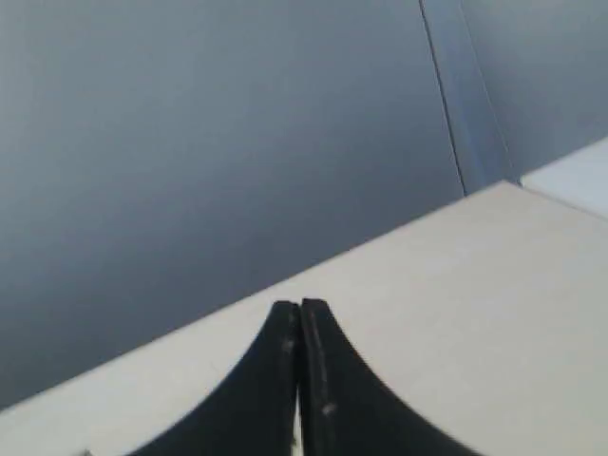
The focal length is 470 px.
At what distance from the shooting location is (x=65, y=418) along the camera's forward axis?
605mm

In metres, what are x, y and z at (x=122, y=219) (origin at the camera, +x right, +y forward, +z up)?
(-0.336, 0.874, -0.021)

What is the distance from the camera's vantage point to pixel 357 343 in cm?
50.9

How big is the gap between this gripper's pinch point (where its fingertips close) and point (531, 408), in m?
0.318

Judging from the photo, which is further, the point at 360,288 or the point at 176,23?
the point at 176,23

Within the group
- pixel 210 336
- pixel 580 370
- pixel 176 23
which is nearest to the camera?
pixel 580 370

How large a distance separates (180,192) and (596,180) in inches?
26.04

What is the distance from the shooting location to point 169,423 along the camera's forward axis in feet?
1.681

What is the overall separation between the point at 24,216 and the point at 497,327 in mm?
806

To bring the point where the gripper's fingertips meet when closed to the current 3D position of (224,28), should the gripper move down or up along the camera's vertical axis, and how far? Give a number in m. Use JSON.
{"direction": "up", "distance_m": 0.334}

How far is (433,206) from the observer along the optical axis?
3.109ft

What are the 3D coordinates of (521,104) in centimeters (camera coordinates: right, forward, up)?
(40.7, 88.0, 19.3)

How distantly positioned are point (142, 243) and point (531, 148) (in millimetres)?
765

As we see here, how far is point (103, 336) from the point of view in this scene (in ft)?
3.104

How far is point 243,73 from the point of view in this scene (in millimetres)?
818

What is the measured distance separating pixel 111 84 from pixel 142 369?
18.47 inches

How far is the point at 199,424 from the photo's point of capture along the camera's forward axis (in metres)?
0.066

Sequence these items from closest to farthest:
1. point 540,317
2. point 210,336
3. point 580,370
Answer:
point 580,370 → point 540,317 → point 210,336

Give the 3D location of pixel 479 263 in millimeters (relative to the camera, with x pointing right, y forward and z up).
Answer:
(209, 556, -65)

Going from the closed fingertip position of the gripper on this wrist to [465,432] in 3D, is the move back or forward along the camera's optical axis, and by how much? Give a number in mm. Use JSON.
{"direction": "forward", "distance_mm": 242}

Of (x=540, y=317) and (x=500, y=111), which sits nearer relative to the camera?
(x=540, y=317)

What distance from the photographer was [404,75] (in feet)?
2.811

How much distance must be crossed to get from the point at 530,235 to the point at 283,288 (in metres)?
0.338

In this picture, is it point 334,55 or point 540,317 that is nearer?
point 540,317

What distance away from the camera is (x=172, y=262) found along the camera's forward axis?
91.2cm

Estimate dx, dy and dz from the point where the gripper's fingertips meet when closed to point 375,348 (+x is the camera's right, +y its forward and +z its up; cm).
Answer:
(7.7, 36.9, -11.3)

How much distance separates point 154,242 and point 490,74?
27.84 inches
